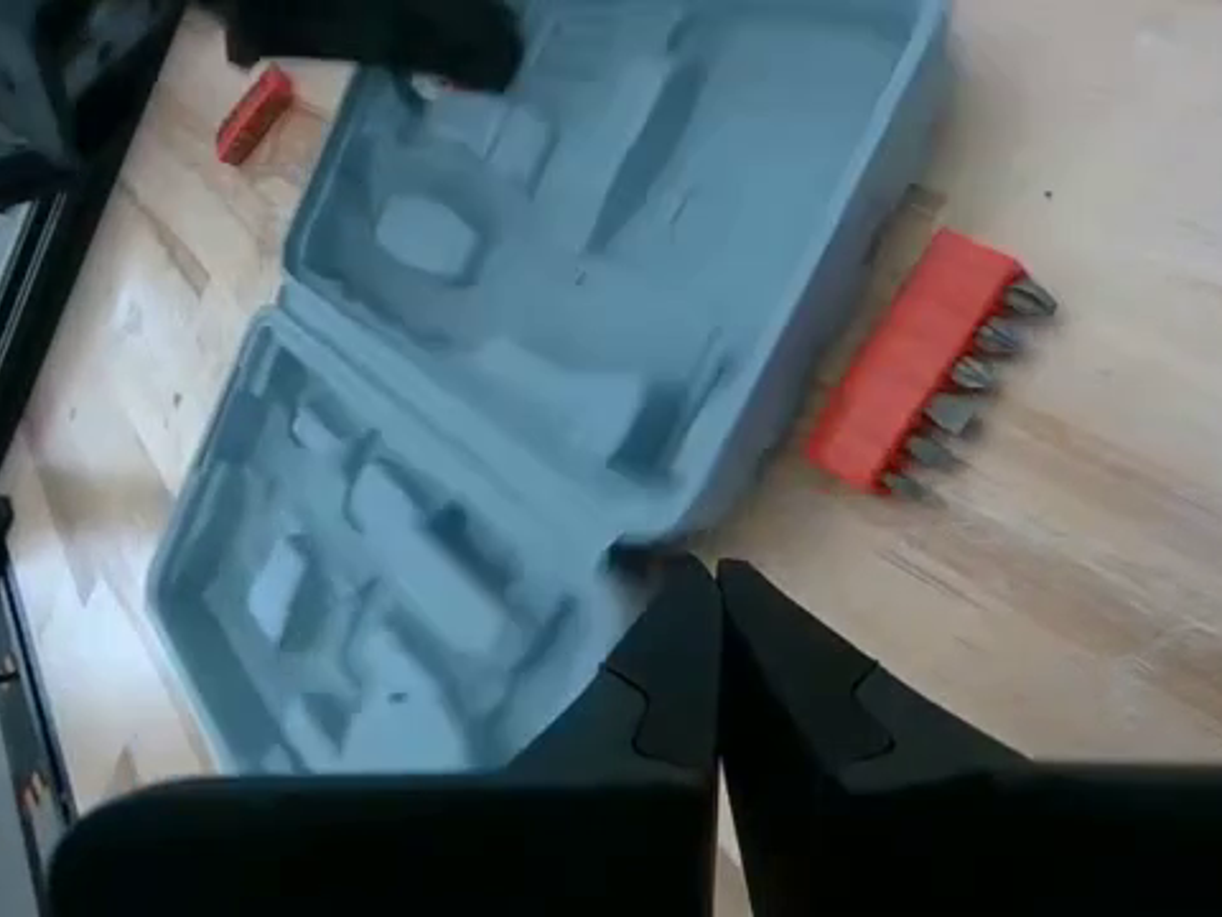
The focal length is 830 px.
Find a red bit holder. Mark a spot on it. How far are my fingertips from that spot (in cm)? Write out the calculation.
Where the fingertips would meet: pixel (722, 602), depth ≈ 10.9 cm
Red bit holder: pixel (905, 403), depth ≈ 15.2 cm
Forward = object depth - fingertip depth = 15.2 - 10.9 = 4.3 cm
Right of the fingertips ≈ 3.8 cm
Down from the fingertips ≈ -2.9 cm
Total distance = sqrt(forward^2 + right^2 + down^2) = sqrt(4.3^2 + 3.8^2 + (-2.9)^2) = 6.4 cm
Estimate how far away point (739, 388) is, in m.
0.157
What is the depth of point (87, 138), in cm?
20.6
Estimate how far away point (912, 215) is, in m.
0.166
